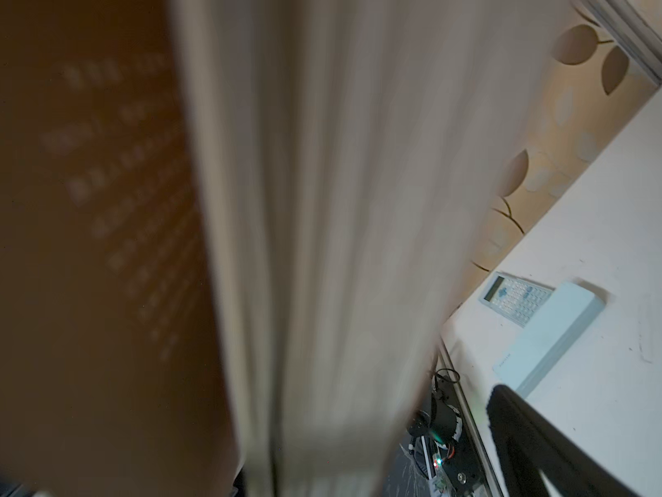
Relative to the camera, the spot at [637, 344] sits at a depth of 13 inches.
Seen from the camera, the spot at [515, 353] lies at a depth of 19 inches.
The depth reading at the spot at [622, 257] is 16 inches.
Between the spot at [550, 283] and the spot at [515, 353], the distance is 5 inches.
